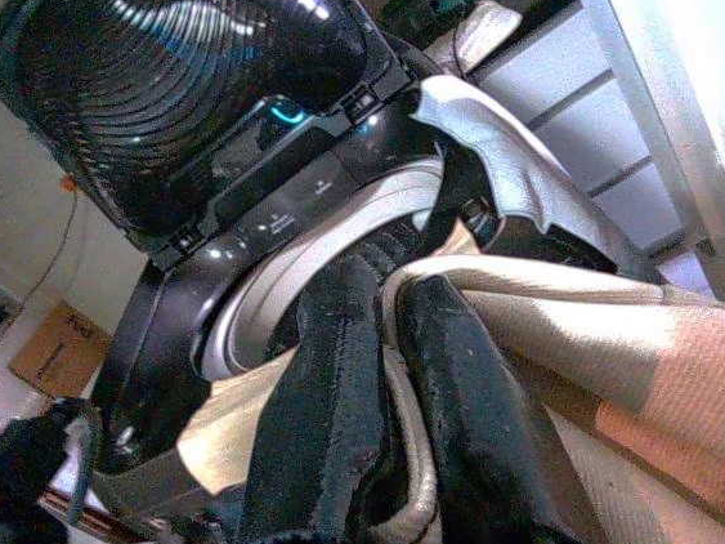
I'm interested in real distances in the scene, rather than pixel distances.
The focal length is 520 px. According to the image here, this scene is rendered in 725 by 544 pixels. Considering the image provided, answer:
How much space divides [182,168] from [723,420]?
2.336ft

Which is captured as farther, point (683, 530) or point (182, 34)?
point (182, 34)

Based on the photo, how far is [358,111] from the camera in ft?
2.225

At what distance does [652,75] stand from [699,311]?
22.7 centimetres

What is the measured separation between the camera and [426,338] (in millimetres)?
76

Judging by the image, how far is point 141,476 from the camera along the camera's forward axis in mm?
528

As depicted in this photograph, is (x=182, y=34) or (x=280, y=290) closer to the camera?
(x=182, y=34)

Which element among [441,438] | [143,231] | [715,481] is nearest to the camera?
[441,438]

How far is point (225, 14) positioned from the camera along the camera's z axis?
0.625 metres

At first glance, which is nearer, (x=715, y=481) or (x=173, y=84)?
(x=715, y=481)

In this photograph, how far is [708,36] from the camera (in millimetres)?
214

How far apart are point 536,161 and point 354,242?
427mm

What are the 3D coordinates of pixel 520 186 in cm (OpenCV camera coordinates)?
(11.9, -6.5, 39.3)

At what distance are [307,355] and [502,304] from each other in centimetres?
4.3

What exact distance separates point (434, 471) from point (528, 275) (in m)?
0.050

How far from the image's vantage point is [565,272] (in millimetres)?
102

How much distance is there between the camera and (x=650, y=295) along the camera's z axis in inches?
3.74

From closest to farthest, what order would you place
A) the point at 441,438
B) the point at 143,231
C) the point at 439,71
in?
the point at 441,438
the point at 439,71
the point at 143,231

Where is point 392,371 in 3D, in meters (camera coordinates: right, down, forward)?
(0.004, 0.014, 0.075)

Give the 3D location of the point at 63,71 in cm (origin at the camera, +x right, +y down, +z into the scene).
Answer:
(-40.2, -26.9, 67.3)

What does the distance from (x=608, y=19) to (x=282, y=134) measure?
19.26 inches

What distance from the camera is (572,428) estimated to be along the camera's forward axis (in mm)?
87

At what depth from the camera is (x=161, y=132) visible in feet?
2.229
